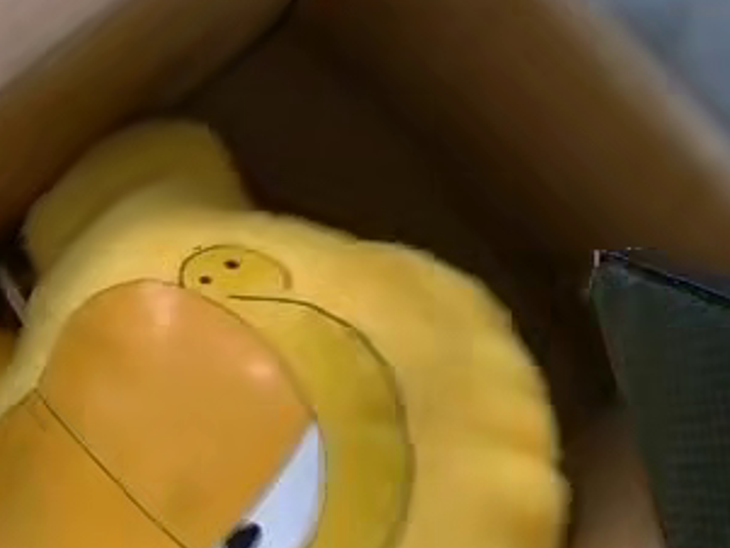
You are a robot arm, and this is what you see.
Prompt: depth of the surface at (309, 406)
1. 2.9 inches 2. 5.1 inches
Response: 2.

Prompt: camera to the surface at (6, 35) distance pls
1. 5.0 inches 2. 35.2 inches 3. 18.3 inches 4. 9.5 inches
Response: 1.

Prompt: Out of the surface at (158, 427) and the surface at (66, 221), which one is the farther away?
1. the surface at (158, 427) 2. the surface at (66, 221)
Response: 2.

Prompt: Please report the distance between the lens and the surface at (190, 394).
1. 2.7 inches 2. 5.0 inches 3. 9.0 inches
Response: 2.

Prompt: the depth at the surface at (183, 343)?
1. 0.7 inches 2. 5.1 inches 3. 2.6 inches 4. 1.4 inches
Response: 2.

Prompt: Find the real distance, not the image one, between the surface at (66, 221) and the surface at (190, 394).
1. 0.5 inches 2. 1.9 inches 3. 0.3 inches 4. 1.0 inches
Response: 2.

